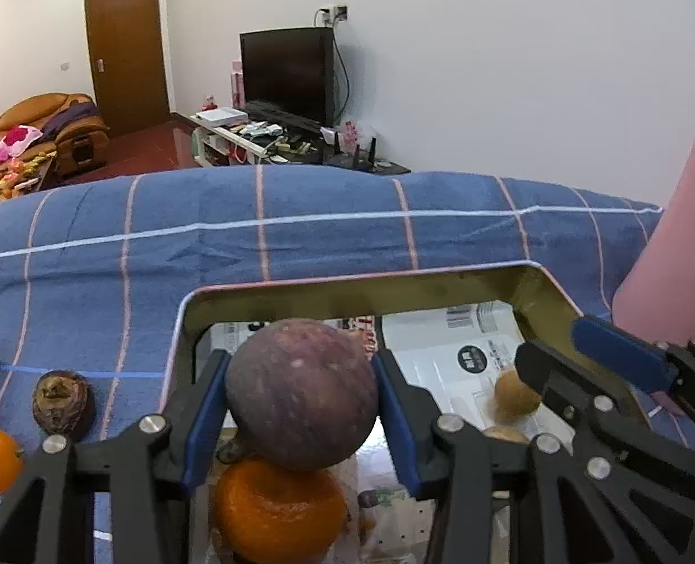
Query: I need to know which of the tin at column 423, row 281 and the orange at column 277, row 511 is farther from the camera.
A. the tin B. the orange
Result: A
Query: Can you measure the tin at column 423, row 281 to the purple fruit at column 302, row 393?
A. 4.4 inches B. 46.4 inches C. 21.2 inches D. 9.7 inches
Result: A
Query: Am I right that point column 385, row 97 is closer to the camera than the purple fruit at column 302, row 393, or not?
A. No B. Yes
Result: A
